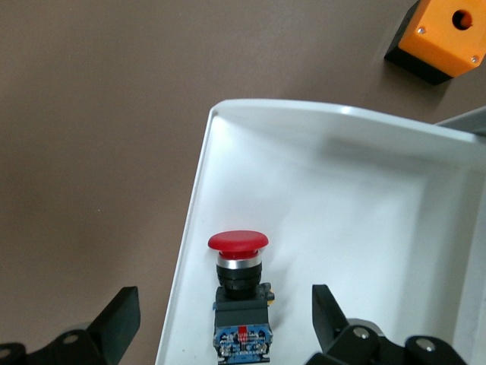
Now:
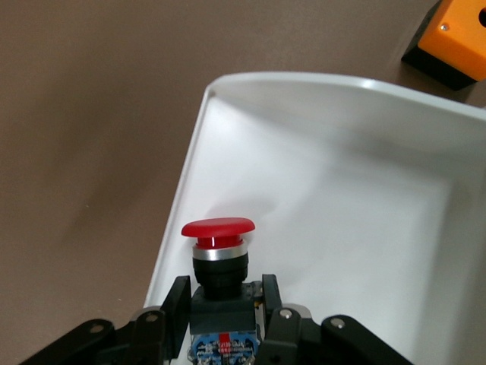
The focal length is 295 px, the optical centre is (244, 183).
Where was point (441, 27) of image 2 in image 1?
[418, 31]
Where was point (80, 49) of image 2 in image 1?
[80, 61]
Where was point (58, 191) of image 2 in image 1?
[70, 197]
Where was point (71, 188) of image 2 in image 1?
[82, 194]
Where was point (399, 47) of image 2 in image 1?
[381, 46]
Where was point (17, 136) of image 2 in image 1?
[27, 148]
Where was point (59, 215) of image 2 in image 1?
[73, 220]
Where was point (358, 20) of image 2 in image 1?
[343, 22]
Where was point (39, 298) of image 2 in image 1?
[61, 296]
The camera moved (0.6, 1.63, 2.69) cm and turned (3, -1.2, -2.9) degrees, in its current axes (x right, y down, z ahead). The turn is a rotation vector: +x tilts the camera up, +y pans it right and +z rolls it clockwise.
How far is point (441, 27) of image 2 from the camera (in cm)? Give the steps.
In image 1: (418, 31)
Lens distortion: small
Corrected for the turn = (418, 31) rotated by (-3, 1.2, 2.9) degrees = (429, 57)
Parallax in y = 57 - 27 = 30 px
Pixels from centre = 57 - 183 = -126 px
Depth = (focal length * move down - pixels from centre * move ahead) / parallax = (295 * 1.63 - (-126) * 2.69) / 30 = (480.85 - (-338.94)) / 30 = 819.79 / 30 = 27.3 cm
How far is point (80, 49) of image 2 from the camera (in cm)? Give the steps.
In image 1: (80, 61)
Lens distortion: small
Corrected for the turn = (80, 61) rotated by (-3, 1.2, 2.9) degrees = (97, 72)
Parallax in y = 72 - 49 = 23 px
Pixels from centre = 72 - 183 = -111 px
Depth = (focal length * move down - pixels from centre * move ahead) / parallax = (295 * 1.63 - (-111) * 2.69) / 23 = (480.85 - (-298.59)) / 23 = 779.44 / 23 = 33.9 cm
